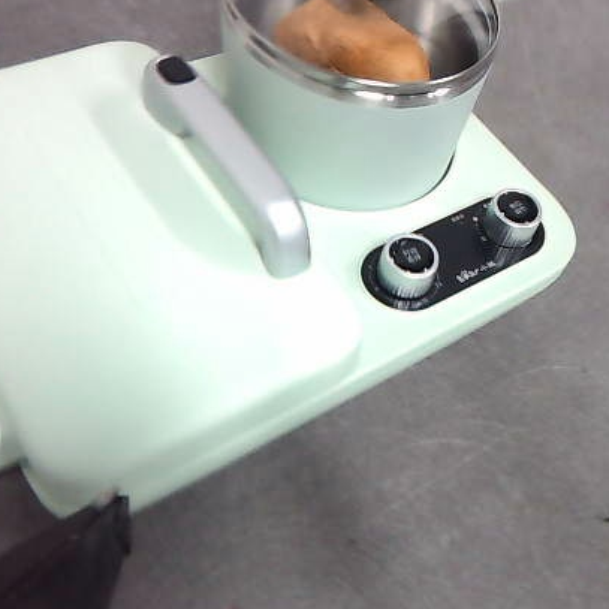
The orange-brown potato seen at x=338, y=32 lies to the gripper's left.
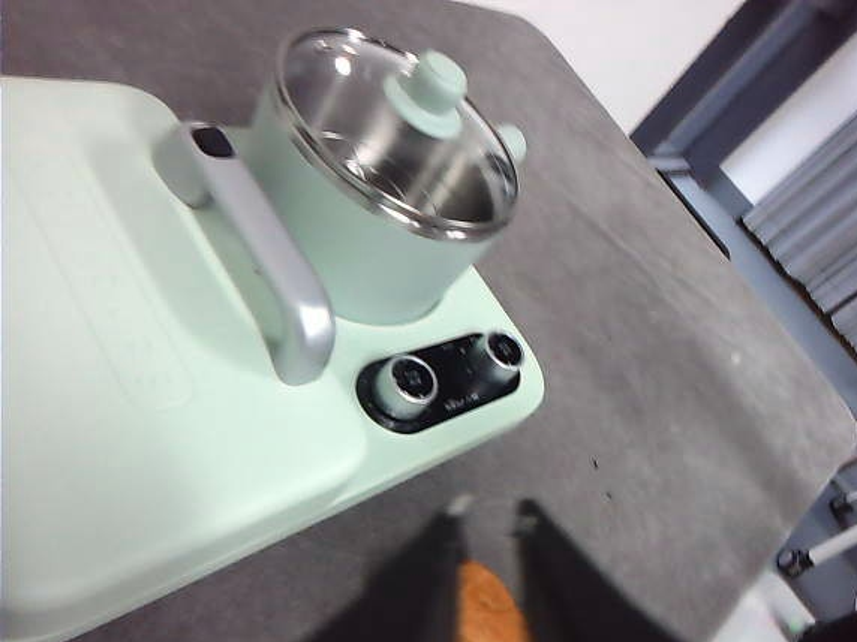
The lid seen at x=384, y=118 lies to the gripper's left.
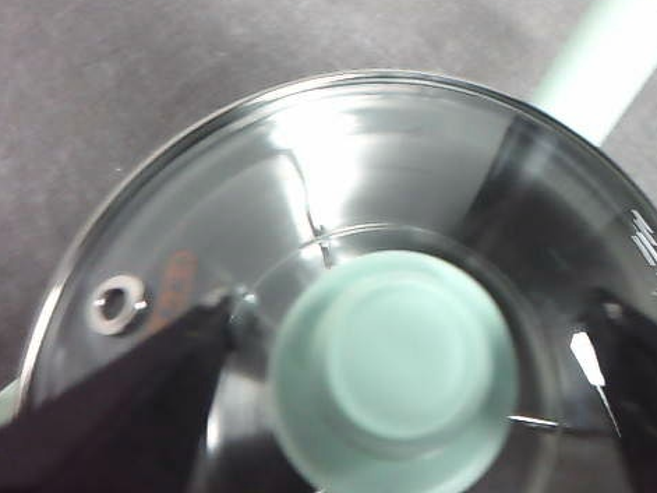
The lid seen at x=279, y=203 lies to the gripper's left.
